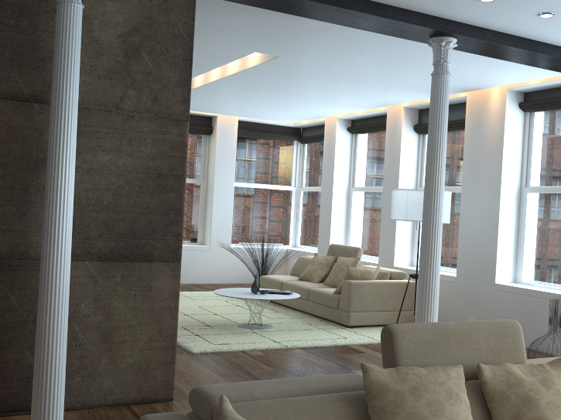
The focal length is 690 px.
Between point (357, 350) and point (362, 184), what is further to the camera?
point (362, 184)

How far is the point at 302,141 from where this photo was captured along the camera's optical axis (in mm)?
13140

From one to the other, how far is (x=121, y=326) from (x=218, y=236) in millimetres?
7582

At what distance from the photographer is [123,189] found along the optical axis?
15.5ft

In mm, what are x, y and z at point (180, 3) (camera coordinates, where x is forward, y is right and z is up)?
(4866, -699, 1450)

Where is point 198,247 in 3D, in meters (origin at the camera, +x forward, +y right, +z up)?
(12.15, -1.44, -0.67)

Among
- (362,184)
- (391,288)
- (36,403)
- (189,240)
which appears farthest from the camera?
(189,240)

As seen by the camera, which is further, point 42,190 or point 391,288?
point 391,288

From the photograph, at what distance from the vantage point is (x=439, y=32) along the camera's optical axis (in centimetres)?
541

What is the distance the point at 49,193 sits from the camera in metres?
4.25

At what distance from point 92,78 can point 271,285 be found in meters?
5.97

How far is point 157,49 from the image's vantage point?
15.7ft

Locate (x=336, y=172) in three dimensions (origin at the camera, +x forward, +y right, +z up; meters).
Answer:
(11.61, 0.96, 0.64)

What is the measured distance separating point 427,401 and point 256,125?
414 inches

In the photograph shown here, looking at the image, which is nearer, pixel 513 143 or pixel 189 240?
pixel 513 143

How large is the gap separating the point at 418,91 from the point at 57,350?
19.2 ft

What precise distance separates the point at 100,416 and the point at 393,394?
2532 mm

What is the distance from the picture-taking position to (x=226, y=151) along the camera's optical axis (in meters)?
12.3

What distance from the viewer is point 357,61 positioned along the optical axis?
7.13m

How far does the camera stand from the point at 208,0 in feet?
17.6

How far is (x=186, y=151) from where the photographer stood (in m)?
4.92

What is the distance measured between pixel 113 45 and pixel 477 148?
526cm

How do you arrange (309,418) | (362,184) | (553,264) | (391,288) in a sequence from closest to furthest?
(309,418) → (553,264) → (391,288) → (362,184)
